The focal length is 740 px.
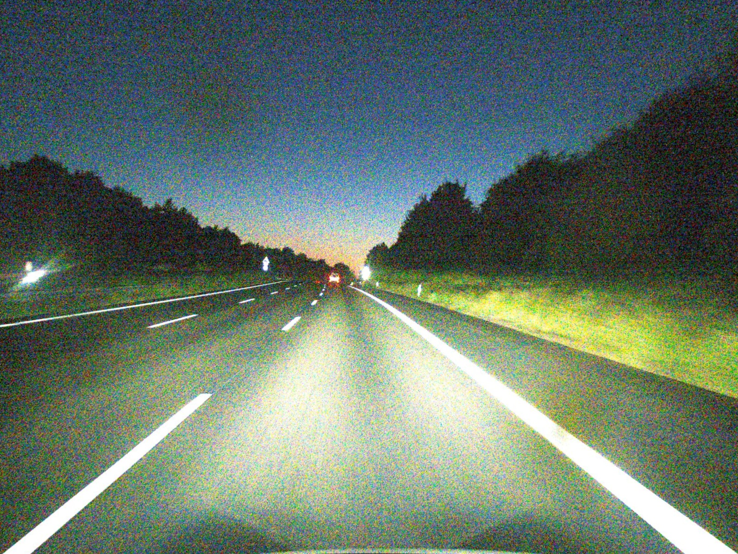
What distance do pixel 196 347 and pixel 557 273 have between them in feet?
60.0

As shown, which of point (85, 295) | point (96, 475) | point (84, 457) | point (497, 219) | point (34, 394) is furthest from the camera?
point (497, 219)

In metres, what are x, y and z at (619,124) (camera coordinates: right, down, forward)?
(17.37, -10.05, 51.50)

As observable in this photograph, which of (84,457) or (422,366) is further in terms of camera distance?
(422,366)

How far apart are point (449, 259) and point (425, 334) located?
187 feet

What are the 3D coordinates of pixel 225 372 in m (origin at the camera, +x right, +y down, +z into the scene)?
(-2.25, 1.42, 11.64)

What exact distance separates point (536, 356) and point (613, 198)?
683 inches

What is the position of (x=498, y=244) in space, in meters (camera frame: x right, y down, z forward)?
(7.91, -1.89, 45.54)

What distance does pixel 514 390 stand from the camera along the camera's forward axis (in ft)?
33.2

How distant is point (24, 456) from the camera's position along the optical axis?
6.22 meters

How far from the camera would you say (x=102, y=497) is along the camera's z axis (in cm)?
520

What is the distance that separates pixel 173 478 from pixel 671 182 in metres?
24.5

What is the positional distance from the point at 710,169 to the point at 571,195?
42.0 feet

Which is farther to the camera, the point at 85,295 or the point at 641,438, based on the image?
the point at 85,295

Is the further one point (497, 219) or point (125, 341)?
point (497, 219)

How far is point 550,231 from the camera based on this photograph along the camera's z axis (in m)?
29.6

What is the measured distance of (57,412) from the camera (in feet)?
26.8

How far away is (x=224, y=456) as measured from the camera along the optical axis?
6.29 metres

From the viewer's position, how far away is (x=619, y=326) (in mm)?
16333

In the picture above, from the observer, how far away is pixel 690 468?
5.99 meters

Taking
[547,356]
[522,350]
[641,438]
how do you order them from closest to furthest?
[641,438] → [547,356] → [522,350]

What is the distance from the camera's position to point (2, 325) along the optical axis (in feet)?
67.2

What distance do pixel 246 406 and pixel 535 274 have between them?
1110 inches
